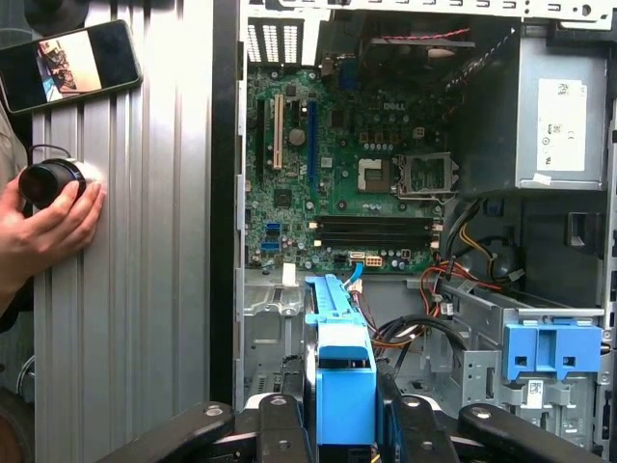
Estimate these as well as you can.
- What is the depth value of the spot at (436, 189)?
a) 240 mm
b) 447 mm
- b
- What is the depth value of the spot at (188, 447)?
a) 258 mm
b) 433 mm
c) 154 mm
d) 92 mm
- d
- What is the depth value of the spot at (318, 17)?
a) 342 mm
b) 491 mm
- a
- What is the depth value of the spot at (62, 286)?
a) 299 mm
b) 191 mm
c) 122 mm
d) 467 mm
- d
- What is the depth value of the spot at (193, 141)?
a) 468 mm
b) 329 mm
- a
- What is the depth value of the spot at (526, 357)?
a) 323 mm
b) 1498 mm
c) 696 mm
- a
